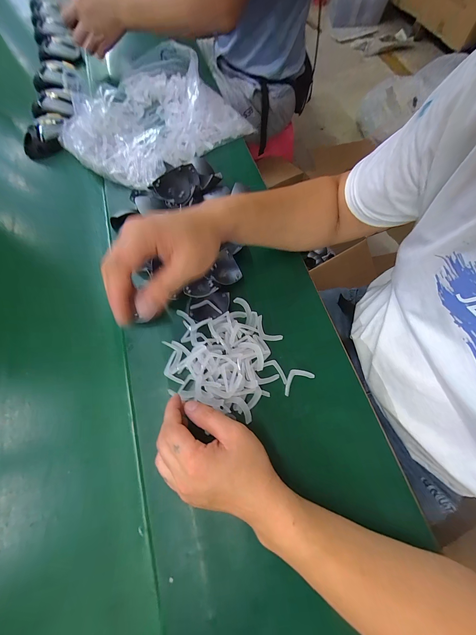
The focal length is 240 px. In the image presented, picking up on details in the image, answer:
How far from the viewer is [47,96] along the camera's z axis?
51.9cm

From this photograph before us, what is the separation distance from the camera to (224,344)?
13.40 inches

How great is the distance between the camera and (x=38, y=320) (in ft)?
2.219

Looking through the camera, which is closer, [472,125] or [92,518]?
[472,125]

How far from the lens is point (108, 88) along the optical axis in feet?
1.630

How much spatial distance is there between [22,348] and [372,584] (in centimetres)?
85.0

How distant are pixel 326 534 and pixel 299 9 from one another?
1.013 meters

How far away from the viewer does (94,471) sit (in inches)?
27.91

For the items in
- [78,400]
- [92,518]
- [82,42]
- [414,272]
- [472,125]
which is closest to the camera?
[472,125]

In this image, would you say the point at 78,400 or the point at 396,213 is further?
the point at 78,400

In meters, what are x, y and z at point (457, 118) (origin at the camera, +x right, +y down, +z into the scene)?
(0.175, -0.159, 0.196)

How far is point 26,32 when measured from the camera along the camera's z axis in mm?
1234

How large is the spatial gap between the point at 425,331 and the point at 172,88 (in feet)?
2.302

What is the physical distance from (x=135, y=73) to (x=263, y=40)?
0.344 meters

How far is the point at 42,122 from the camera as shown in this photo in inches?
19.64

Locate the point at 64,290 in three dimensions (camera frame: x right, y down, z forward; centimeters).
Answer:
(-49.0, -7.7, 68.5)

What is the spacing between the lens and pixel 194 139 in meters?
0.488

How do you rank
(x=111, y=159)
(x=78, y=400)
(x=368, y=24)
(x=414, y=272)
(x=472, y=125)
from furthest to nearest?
(x=368, y=24), (x=78, y=400), (x=111, y=159), (x=414, y=272), (x=472, y=125)

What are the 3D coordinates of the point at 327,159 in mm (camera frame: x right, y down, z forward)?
(417, -736, 1139)

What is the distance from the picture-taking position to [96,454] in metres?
0.731

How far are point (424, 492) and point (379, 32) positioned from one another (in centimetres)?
249.9

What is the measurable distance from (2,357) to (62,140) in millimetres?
550

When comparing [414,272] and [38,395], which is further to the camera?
[38,395]
